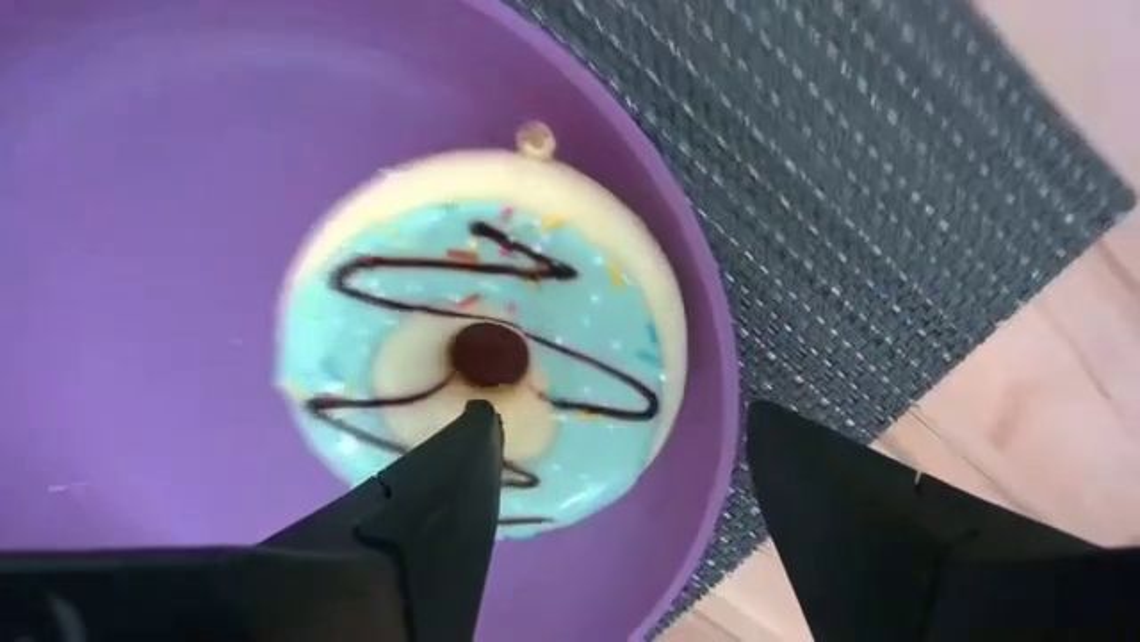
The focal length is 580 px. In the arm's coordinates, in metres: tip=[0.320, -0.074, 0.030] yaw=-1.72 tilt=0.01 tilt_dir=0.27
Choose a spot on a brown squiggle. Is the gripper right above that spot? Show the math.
Brown squiggle: at (439, 386)
Going straight down, the gripper lands at: (629, 412)
Gap right in the image ≈ -0.038 m
Gap up in the image ≈ 0.004 m
Image right, in the arm's axes = (cos(yaw), sin(yaw)) = (cos(-1.72), sin(-1.72)) = (-0.149, -0.989)
Image up, in the arm's axes = (-sin(yaw), cos(yaw)) = (0.989, -0.149)
Move = gap right × image right + gap up × image up = -0.038 × (-0.149, -0.989) + 0.004 × (0.989, -0.149) = (0.010, 0.037) m
New position = tip + move = (0.320, -0.074) + (0.010, 0.037) = (0.330, -0.037) m
Distance to move = √(0.010² + 0.037²) = 0.038 m
Lined up (within 0.02 m)? 0.038 ≥ 0.02, so no
